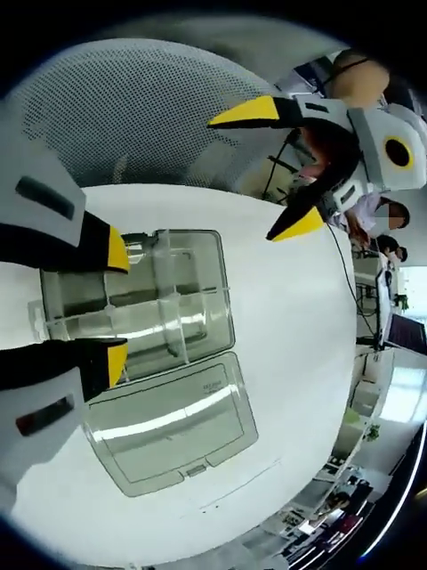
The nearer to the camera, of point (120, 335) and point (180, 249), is point (120, 335).
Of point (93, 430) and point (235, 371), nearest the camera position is point (93, 430).
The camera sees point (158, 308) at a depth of 7.5 inches.
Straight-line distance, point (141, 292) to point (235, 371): 4.9 inches.
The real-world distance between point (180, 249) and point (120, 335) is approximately 4.4 inches.
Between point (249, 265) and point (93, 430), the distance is 10.6 inches.
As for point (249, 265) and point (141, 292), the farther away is point (249, 265).
